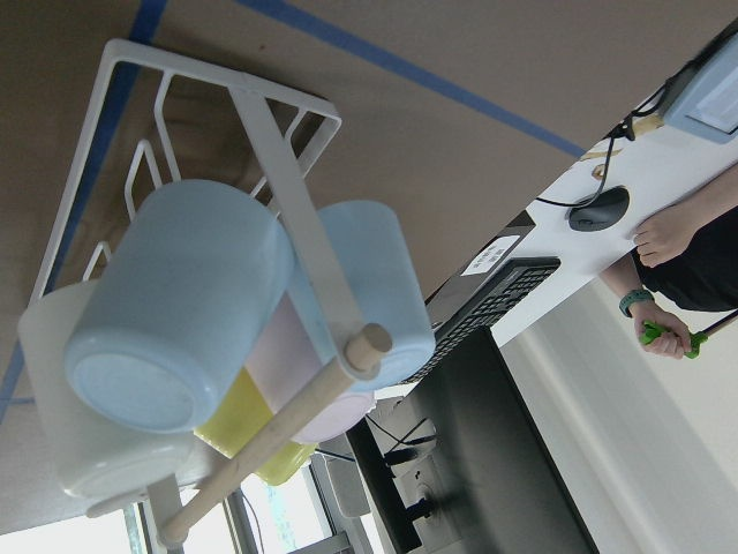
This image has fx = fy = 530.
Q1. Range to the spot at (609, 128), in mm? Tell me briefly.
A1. Looking through the camera, the spot at (609, 128) is about 480 millimeters away.

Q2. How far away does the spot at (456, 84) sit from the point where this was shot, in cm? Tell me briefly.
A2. The spot at (456, 84) is at a depth of 35.5 centimeters.

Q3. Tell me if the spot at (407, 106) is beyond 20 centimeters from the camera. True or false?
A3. True.

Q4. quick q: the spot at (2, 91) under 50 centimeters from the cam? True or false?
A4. True.

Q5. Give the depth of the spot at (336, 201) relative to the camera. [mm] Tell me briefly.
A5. From the viewpoint of this photo, the spot at (336, 201) is 408 millimeters away.

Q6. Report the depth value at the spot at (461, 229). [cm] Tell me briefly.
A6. The range from the camera to the spot at (461, 229) is 52.7 centimeters.

